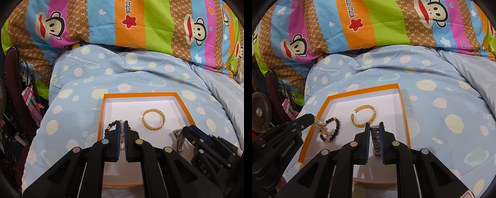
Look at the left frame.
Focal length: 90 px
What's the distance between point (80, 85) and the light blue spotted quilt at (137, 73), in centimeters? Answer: 21.5
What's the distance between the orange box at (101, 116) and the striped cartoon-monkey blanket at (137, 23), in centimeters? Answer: 40.5
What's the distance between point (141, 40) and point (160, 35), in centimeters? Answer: 10.7
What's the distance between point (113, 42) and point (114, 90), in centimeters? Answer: 24.2
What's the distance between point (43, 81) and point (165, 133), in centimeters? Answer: 61.9
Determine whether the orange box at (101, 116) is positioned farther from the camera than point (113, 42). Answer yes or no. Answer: No
